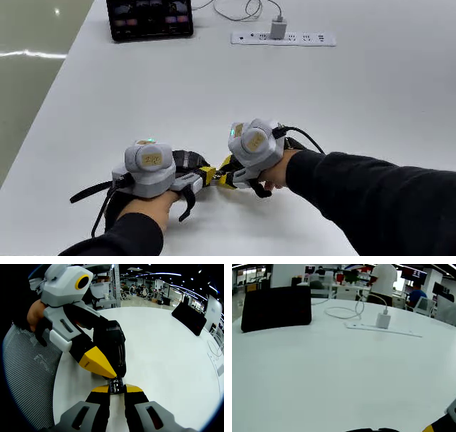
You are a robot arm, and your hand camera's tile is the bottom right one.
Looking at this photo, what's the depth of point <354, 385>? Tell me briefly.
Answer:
About 237 millimeters.
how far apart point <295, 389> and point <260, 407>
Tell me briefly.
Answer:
Straight line: 61 millimeters.
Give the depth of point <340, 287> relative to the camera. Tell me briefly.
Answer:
It's about 3167 millimeters away.
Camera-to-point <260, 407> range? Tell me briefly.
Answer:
The camera is 176 millimeters from point <260, 407>.
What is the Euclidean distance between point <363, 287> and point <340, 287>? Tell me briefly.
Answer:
I'd say 585 millimeters.
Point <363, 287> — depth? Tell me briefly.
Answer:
Point <363, 287> sits about 3392 millimeters away.
